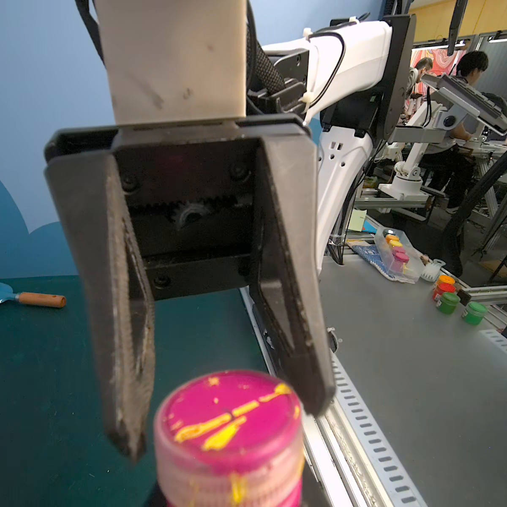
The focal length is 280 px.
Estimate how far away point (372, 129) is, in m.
0.385
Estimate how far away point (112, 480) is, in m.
0.323
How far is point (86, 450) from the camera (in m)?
0.345
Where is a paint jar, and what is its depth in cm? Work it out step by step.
Location: (229, 435)
Edges: (154, 438), (302, 438)
Span in pixels = 302 - 154 = 148 px
True span: about 3.3 cm
Depth = focal length * true span / span in pixels = 280 * 3.3 / 148 = 6.2 cm
